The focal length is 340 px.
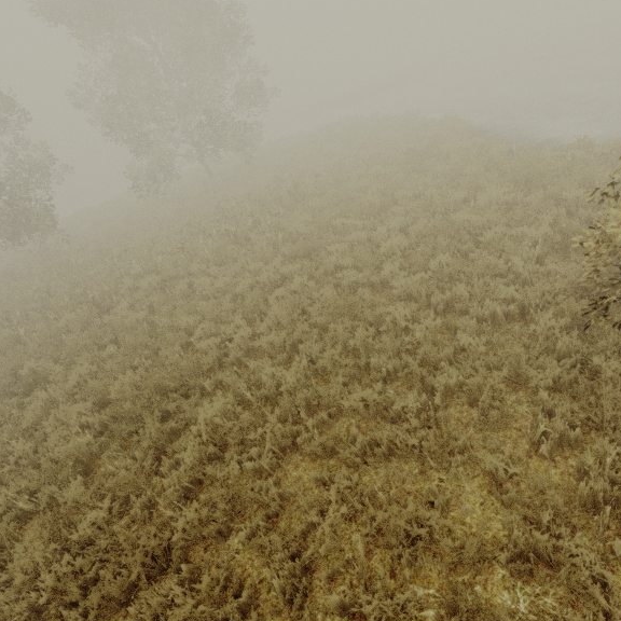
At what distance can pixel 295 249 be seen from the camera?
931cm

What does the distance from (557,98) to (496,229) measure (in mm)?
15162

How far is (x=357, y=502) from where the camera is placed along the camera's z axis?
147 inches

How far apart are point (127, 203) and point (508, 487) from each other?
31329 millimetres

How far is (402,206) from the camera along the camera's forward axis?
10.1 meters

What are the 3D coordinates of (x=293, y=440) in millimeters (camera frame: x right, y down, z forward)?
(-248, 1893, 5086)

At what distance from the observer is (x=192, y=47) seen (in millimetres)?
18704

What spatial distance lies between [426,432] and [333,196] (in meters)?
9.56

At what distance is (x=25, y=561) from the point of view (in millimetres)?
4171

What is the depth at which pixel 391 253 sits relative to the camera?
320 inches

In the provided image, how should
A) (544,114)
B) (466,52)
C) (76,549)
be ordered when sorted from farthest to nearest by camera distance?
1. (466,52)
2. (544,114)
3. (76,549)

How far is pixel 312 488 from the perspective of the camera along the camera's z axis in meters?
4.42

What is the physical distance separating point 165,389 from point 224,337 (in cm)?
155

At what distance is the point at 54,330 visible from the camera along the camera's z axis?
1034cm

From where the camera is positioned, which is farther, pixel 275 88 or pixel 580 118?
pixel 275 88

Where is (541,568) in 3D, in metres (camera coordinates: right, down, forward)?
(2.08, 2.32, 3.18)

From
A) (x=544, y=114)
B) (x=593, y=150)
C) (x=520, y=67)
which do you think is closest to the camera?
(x=593, y=150)

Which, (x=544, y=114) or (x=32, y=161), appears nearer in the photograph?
(x=544, y=114)

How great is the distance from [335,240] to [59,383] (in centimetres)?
769

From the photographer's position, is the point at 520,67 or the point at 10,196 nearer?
the point at 10,196
